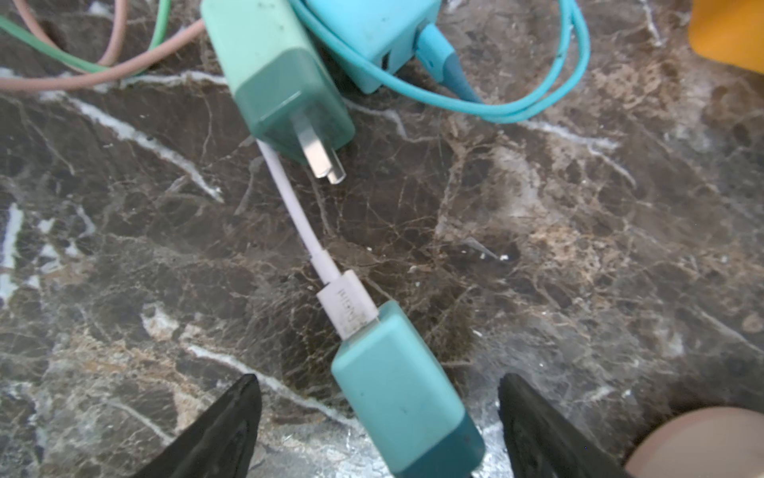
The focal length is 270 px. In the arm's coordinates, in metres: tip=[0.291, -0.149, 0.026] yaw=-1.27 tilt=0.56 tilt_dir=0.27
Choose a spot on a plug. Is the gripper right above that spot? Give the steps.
Plug: at (409, 413)
Spot straight below the gripper: (376, 393)
Gap right in the image ≈ 0.009 m
Gap up in the image ≈ 0.005 m, after correcting for the viewing angle (in raw pixels, the point is below the landing spot)
Image right, in the arm's axes = (cos(yaw), sin(yaw)) = (cos(-1.27), sin(-1.27)) = (0.296, -0.955)
Image up, in the arm's axes = (-sin(yaw), cos(yaw)) = (0.955, 0.296)
Move = gap right × image right + gap up × image up = 0.009 × (0.296, -0.955) + 0.005 × (0.955, 0.296) = (0.007, -0.007) m
Goal = tip + move = (0.291, -0.149) + (0.007, -0.007) = (0.298, -0.156) m
Length of the move = √(0.007² + (-0.007)²) = 0.010 m
Lined up (within 0.02 m)? 0.010 < 0.02, so yes
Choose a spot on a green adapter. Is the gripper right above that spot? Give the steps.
Green adapter: at (281, 83)
Spot straight below the gripper: (376, 393)
Gap right in the image ≈ -0.028 m
Gap up in the image ≈ 0.091 m
Image right, in the arm's axes = (cos(yaw), sin(yaw)) = (cos(-1.27), sin(-1.27)) = (0.296, -0.955)
Image up, in the arm's axes = (-sin(yaw), cos(yaw)) = (0.955, 0.296)
Move = gap right × image right + gap up × image up = -0.028 × (0.296, -0.955) + 0.091 × (0.955, 0.296) = (0.079, 0.054) m
Goal = tip + move = (0.291, -0.149) + (0.079, 0.054) = (0.370, -0.095) m
Length of the move = √(0.079² + 0.054²) = 0.096 m
Lined up (within 0.02 m)? 0.096 ≥ 0.02, so no
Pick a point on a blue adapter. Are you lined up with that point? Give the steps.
Blue adapter: at (372, 37)
Spot straight below the gripper: (376, 393)
Gap right in the image ≈ -0.001 m
Gap up in the image ≈ 0.119 m
Image right, in the arm's axes = (cos(yaw), sin(yaw)) = (cos(-1.27), sin(-1.27)) = (0.296, -0.955)
Image up, in the arm's axes = (-sin(yaw), cos(yaw)) = (0.955, 0.296)
Move = gap right × image right + gap up × image up = -0.001 × (0.296, -0.955) + 0.119 × (0.955, 0.296) = (0.113, 0.036) m
Goal = tip + move = (0.291, -0.149) + (0.113, 0.036) = (0.404, -0.113) m
Length of the move = √(0.113² + 0.036²) = 0.119 m
Lined up (within 0.02 m)? 0.119 ≥ 0.02, so no
